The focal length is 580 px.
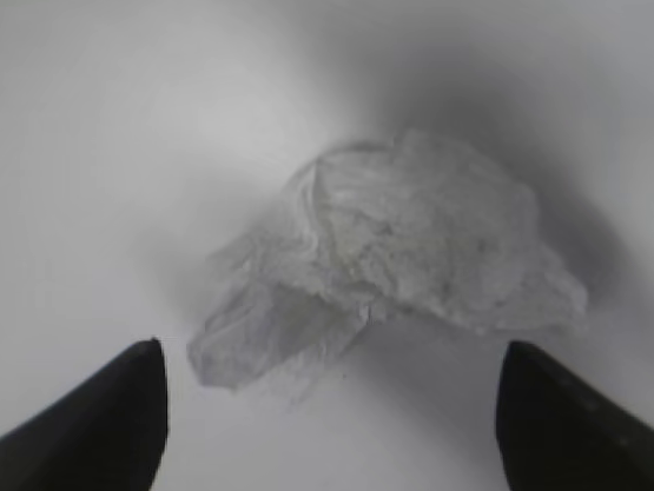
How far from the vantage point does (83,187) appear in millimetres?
164

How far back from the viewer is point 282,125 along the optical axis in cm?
16.2

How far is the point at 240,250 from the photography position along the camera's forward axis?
0.164 metres

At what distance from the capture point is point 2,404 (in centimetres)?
17.2

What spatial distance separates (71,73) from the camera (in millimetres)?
160

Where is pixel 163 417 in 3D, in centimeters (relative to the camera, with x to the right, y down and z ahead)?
(-3.3, 3.5, 11.9)

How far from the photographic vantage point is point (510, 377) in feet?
0.372

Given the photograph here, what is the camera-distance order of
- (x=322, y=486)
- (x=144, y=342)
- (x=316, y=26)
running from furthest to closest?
(x=322, y=486)
(x=316, y=26)
(x=144, y=342)

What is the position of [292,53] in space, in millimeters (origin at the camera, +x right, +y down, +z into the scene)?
(-10, -54, 161)

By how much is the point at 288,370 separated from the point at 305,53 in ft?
0.304

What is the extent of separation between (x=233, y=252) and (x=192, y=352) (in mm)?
33

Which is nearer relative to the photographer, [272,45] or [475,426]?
[272,45]

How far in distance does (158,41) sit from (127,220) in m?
0.051

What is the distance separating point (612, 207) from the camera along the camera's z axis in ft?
0.566

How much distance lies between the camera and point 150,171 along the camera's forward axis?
165 mm

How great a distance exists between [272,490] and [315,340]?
4.9 centimetres

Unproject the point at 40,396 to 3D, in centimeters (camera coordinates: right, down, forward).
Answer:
(-8.4, 4.4, 17.2)

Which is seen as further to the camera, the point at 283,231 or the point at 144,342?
the point at 283,231

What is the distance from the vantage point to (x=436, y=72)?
16.1cm

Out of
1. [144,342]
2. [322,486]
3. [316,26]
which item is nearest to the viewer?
[144,342]

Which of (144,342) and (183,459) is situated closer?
(144,342)

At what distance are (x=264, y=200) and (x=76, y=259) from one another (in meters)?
0.058

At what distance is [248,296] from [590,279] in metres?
0.103
